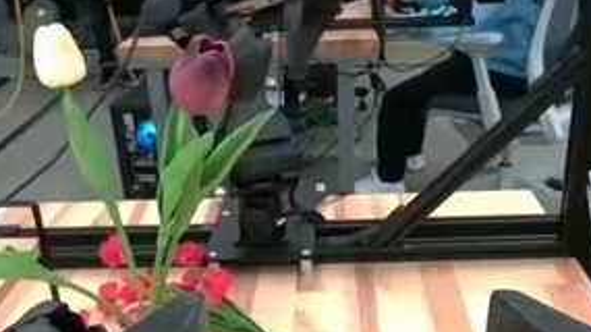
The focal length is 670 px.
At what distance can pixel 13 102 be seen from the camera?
4246 mm

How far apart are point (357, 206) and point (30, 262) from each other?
1.739 ft

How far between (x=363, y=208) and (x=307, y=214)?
0.313 ft

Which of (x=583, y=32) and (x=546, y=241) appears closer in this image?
(x=583, y=32)

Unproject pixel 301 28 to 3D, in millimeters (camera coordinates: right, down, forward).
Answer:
(4, -101, 504)

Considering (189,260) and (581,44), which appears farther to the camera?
(189,260)

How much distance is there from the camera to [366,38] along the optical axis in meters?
1.993

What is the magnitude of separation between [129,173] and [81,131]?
2.367 metres

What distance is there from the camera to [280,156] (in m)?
0.730

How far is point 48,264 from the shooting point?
2.639 feet

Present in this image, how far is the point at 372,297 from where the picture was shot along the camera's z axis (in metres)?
0.711

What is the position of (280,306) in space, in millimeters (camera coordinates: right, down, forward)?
(-16, 149, 706)

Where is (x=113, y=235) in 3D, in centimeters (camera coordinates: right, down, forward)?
(-22.4, 8.6, 82.0)

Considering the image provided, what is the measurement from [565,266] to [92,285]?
0.535 metres

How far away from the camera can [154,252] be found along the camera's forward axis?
0.800m

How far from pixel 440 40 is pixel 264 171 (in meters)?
1.482

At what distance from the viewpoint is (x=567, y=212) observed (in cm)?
75.8

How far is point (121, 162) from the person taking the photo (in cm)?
285.1

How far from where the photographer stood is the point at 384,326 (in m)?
0.662

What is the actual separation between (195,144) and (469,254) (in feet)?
1.460
